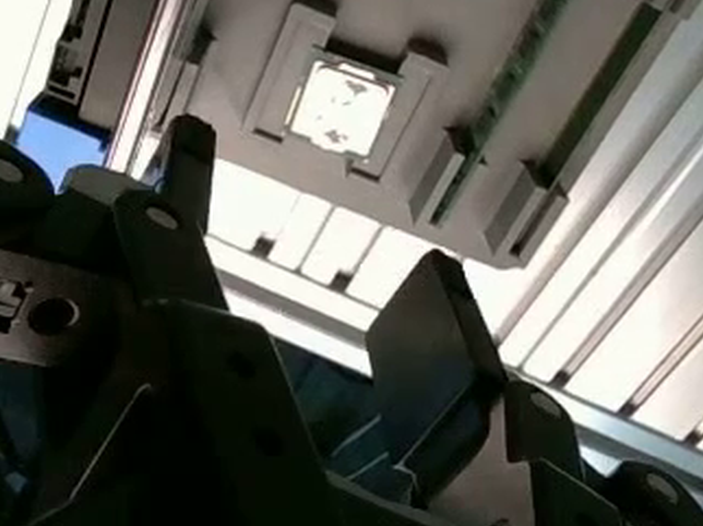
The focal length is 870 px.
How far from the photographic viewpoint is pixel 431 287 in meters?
0.149

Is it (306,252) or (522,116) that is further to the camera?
(306,252)

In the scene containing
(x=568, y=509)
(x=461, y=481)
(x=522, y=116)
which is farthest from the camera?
(x=522, y=116)

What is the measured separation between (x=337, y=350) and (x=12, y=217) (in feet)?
1.078

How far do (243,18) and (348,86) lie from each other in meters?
0.048

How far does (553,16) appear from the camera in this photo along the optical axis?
32.0 centimetres

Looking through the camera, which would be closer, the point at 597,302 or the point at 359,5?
the point at 359,5

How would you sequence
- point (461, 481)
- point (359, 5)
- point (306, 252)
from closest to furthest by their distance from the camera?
1. point (461, 481)
2. point (359, 5)
3. point (306, 252)

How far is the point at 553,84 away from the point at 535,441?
0.264m

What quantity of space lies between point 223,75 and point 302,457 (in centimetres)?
28.6

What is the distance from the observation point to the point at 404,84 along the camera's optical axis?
0.345 metres

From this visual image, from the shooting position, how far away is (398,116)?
1.152ft

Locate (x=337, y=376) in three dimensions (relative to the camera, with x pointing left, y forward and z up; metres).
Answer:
(0.026, 1.470, -0.193)

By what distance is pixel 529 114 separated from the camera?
14.14 inches

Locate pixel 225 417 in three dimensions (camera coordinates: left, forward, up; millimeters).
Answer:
(12, 79, -14)

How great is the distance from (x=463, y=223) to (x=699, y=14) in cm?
12.0

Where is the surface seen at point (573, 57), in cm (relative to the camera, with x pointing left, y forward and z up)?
(-8.5, 35.0, 7.9)

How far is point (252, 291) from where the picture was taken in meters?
0.408

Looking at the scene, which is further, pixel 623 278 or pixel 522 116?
pixel 623 278

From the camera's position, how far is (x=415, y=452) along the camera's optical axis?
127 millimetres

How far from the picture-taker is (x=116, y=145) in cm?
20.3

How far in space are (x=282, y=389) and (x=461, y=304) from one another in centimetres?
6.2

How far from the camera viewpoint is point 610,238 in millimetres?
398
